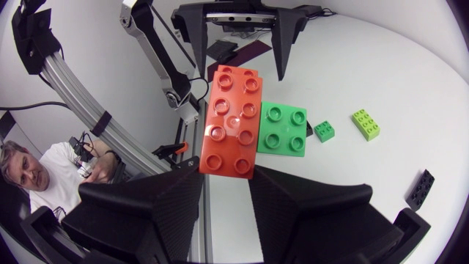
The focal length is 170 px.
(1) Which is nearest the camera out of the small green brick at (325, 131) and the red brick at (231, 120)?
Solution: the red brick
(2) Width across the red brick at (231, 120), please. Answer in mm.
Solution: around 30 millimeters
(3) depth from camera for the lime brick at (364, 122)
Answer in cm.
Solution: around 23 centimeters
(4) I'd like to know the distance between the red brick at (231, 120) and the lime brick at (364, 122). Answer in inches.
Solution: around 11 inches
